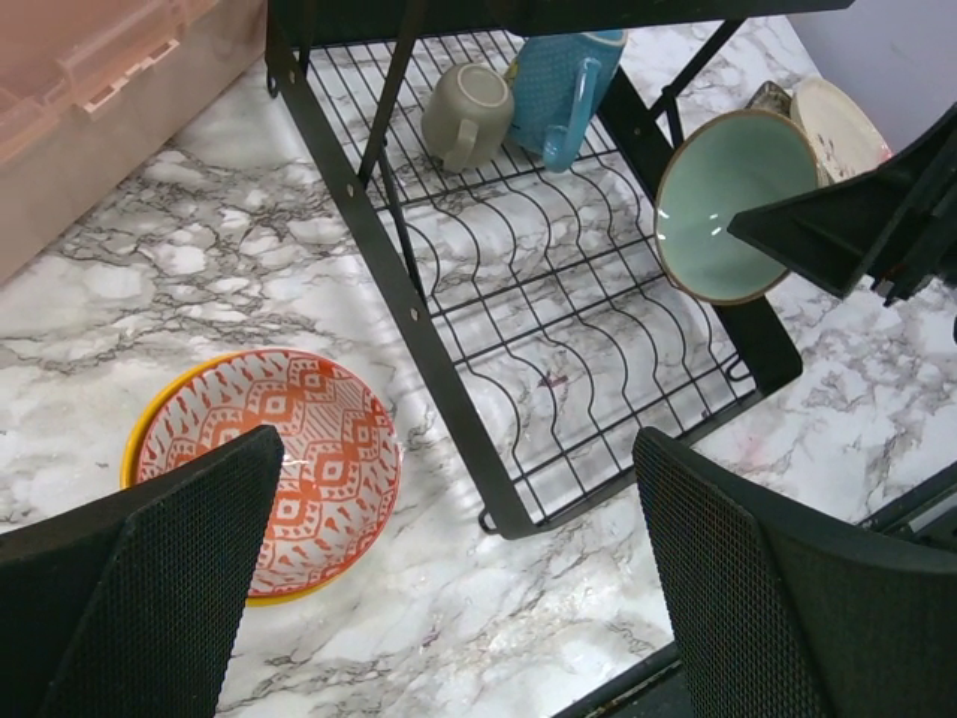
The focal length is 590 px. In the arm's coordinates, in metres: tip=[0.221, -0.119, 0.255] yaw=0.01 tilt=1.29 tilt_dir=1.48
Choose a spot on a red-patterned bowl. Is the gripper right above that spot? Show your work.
Red-patterned bowl: at (337, 489)
Spot straight below the gripper: (360, 523)
Error right in the picture ≈ -0.010 m
Error up in the picture ≈ 0.021 m
Picture right, in the arm's axes = (cos(yaw), sin(yaw)) = (cos(0.01), sin(0.01)) = (1.000, 0.010)
Picture up, in the arm's axes = (-sin(yaw), cos(yaw)) = (-0.010, 1.000)
Move = error right × picture right + error up × picture up = -0.010 × (1.000, 0.010) + 0.021 × (-0.010, 1.000) = (-0.010, 0.021) m
New position = tip + move = (0.221, -0.119) + (-0.010, 0.021) = (0.211, -0.098) m
Length of the move = √((-0.010)² + 0.021²) = 0.023 m
Lined up (within 0.02 m)? 0.023 ≥ 0.02, so no
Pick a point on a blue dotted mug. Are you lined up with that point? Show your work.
Blue dotted mug: at (559, 75)
Spot straight below the gripper: (360, 523)
Error right in the picture ≈ 0.118 m
Error up in the picture ≈ 0.329 m
Picture right, in the arm's axes = (cos(yaw), sin(yaw)) = (cos(0.01), sin(0.01)) = (1.000, 0.010)
Picture up, in the arm's axes = (-sin(yaw), cos(yaw)) = (-0.010, 1.000)
Move = error right × picture right + error up × picture up = 0.118 × (1.000, 0.010) + 0.329 × (-0.010, 1.000) = (0.115, 0.330) m
New position = tip + move = (0.221, -0.119) + (0.115, 0.330) = (0.336, 0.211) m
Length of the move = √(0.115² + 0.330²) = 0.349 m
Lined up (within 0.02 m)? 0.349 ≥ 0.02, so no
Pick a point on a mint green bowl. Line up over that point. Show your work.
Mint green bowl: at (749, 160)
Spot straight below the gripper: (360, 523)
Error right in the picture ≈ 0.218 m
Error up in the picture ≈ 0.227 m
Picture right, in the arm's axes = (cos(yaw), sin(yaw)) = (cos(0.01), sin(0.01)) = (1.000, 0.010)
Picture up, in the arm's axes = (-sin(yaw), cos(yaw)) = (-0.010, 1.000)
Move = error right × picture right + error up × picture up = 0.218 × (1.000, 0.010) + 0.227 × (-0.010, 1.000) = (0.216, 0.229) m
New position = tip + move = (0.221, -0.119) + (0.216, 0.229) = (0.437, 0.110) m
Length of the move = √(0.216² + 0.229²) = 0.315 m
Lined up to begin with (within 0.02 m)? 0.315 ≥ 0.02, so no
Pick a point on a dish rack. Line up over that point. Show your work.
Dish rack: at (549, 332)
Spot straight below the gripper: (360, 523)
Error right in the picture ≈ 0.151 m
Error up in the picture ≈ 0.168 m
Picture right, in the arm's axes = (cos(yaw), sin(yaw)) = (cos(0.01), sin(0.01)) = (1.000, 0.010)
Picture up, in the arm's axes = (-sin(yaw), cos(yaw)) = (-0.010, 1.000)
Move = error right × picture right + error up × picture up = 0.151 × (1.000, 0.010) + 0.168 × (-0.010, 1.000) = (0.149, 0.170) m
New position = tip + move = (0.221, -0.119) + (0.149, 0.170) = (0.370, 0.051) m
Length of the move = √(0.149² + 0.170²) = 0.226 m
Lined up to begin with (within 0.02 m)? 0.226 ≥ 0.02, so no
